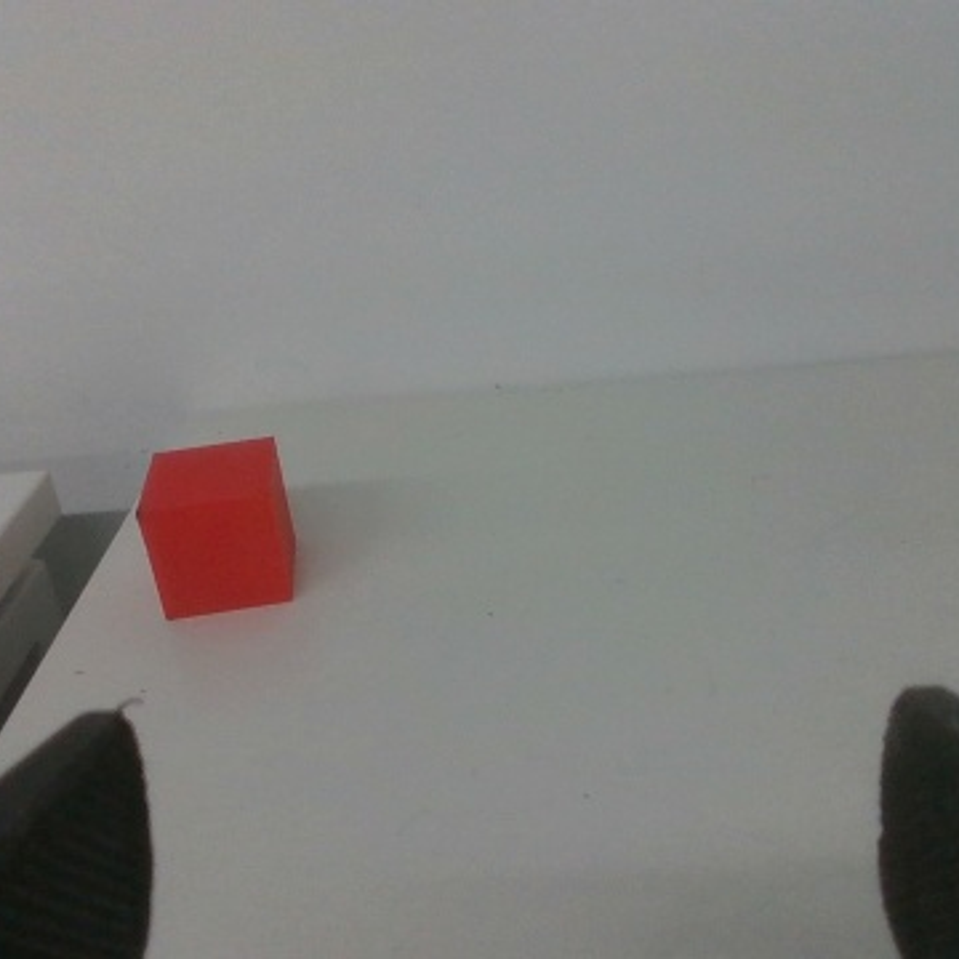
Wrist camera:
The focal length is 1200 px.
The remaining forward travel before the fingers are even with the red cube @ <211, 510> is 33 centimeters.
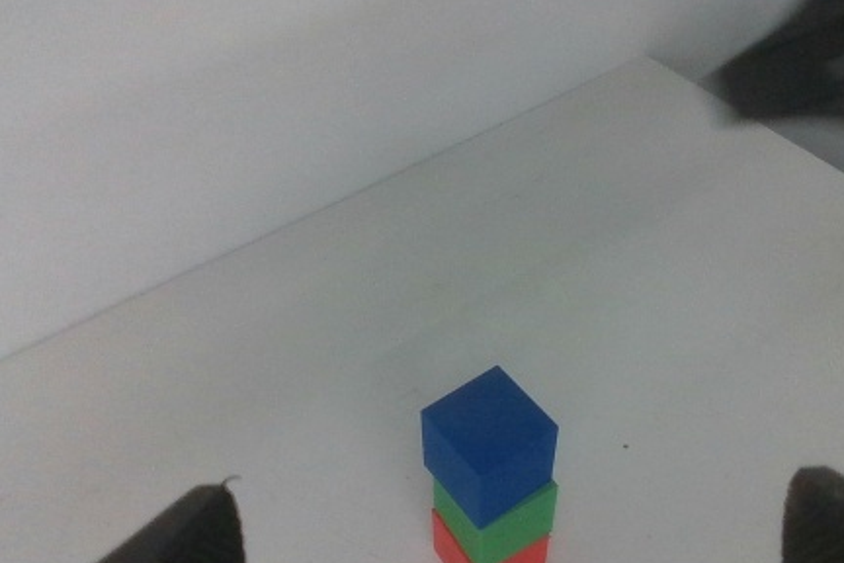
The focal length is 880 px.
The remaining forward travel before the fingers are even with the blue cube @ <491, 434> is 28 centimeters.
